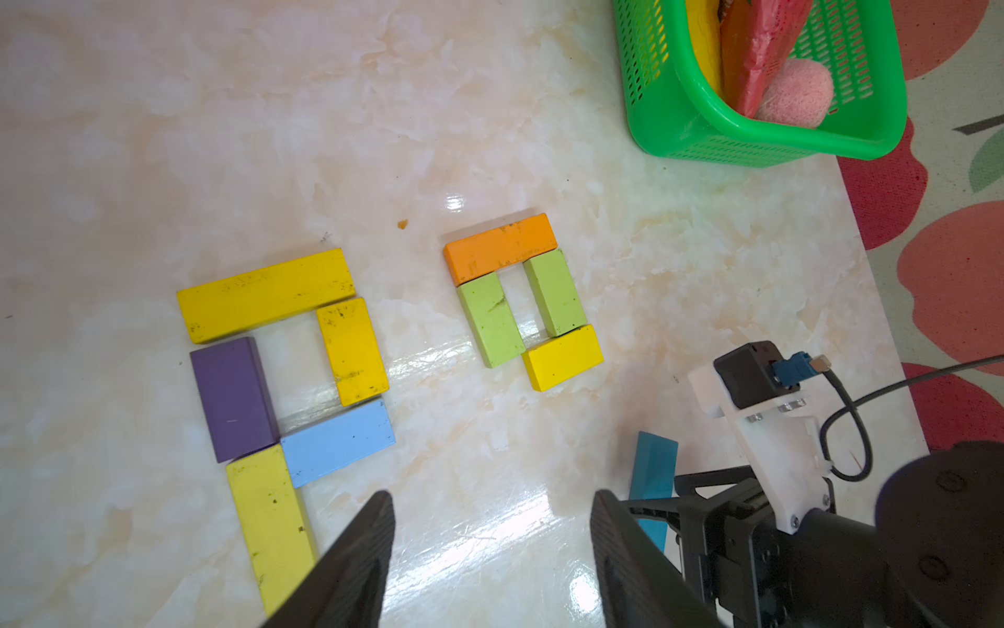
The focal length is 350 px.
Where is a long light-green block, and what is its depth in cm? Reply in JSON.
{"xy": [482, 297], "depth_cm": 25.3}
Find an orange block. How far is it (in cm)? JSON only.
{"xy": [507, 245], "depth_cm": 26.5}
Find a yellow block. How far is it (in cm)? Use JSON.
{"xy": [228, 306], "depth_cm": 20.3}
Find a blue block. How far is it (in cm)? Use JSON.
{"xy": [353, 435], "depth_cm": 21.4}
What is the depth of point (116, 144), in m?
0.209
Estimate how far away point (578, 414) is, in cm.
28.1
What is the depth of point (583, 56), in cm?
32.9
